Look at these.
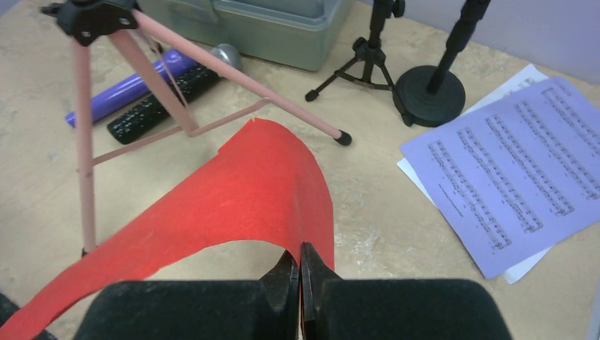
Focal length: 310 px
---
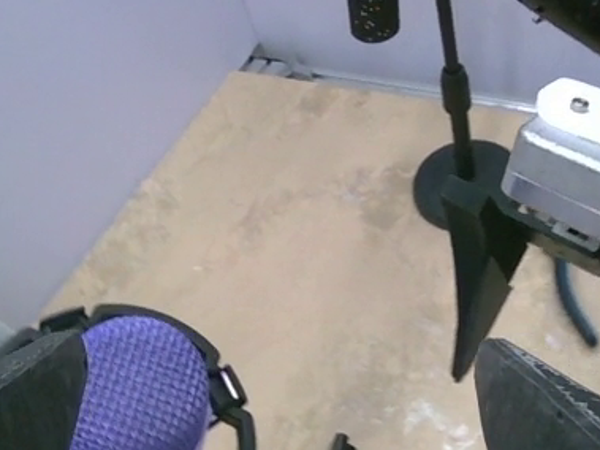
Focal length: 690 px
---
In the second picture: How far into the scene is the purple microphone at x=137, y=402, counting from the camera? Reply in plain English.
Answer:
183 millimeters.
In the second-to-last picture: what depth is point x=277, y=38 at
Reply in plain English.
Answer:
The camera is 459 millimeters from point x=277, y=38.
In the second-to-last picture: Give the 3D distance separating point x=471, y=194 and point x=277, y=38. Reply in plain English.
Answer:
I get 360 millimeters.
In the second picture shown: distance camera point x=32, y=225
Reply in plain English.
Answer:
Estimated at 707 millimeters.
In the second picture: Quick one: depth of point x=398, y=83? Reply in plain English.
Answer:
Around 838 millimeters.
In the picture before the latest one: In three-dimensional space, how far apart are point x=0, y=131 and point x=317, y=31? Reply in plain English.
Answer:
Best guess: 552 millimeters.
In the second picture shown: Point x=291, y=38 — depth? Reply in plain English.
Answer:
912 millimeters from the camera.
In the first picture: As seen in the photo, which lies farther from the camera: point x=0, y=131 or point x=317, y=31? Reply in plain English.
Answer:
It's point x=0, y=131.
